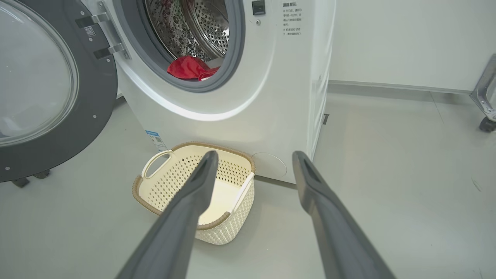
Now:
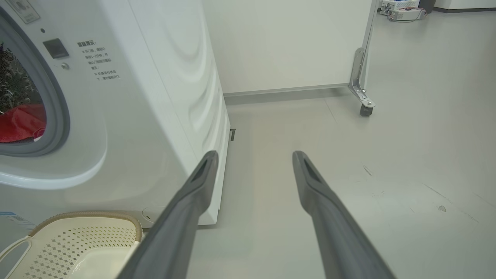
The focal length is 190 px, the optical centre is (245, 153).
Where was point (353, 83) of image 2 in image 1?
[478, 92]
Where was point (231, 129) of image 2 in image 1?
[325, 114]
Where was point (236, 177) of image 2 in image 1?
[324, 156]
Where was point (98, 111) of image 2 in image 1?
[264, 62]
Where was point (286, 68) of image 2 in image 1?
[401, 63]
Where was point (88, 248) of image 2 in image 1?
hidden
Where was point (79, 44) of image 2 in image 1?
[284, 4]
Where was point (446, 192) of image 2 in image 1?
out of view
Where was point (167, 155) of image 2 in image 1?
[300, 109]
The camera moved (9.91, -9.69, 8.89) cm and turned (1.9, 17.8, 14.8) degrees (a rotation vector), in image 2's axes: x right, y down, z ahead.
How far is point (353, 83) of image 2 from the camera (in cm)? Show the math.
Same point in image 1: (478, 92)
Lens distortion: too large to triangulate
Depth by eye ≈ 90.3 cm
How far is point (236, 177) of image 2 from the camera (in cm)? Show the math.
Same point in image 1: (324, 156)
Lens distortion: small
Corrected for the turn = (324, 156) rotated by (-1.9, -17.8, -14.8) degrees = (261, 150)
Shift in y = 150 − 177 = -27 px
Pixels from centre = 150 − 153 = -3 px
Depth = (focal length × move down − pixels from centre × move ahead) / shift = (190 × (-9.69) − (-3) × 8.89) / (-27) = (-1841.1 − (-26.67)) / (-27) = -1814.43 / (-27) = 67.2 cm
